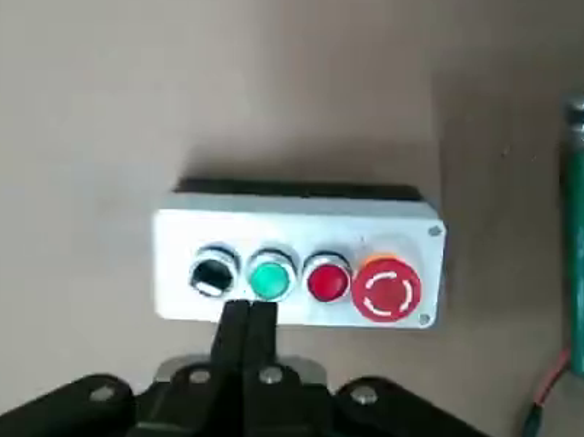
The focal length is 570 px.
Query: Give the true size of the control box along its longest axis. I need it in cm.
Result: 17.2
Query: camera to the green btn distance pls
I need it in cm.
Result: 32.6
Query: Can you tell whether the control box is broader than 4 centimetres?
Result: Yes
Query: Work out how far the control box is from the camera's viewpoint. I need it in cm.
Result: 33.8
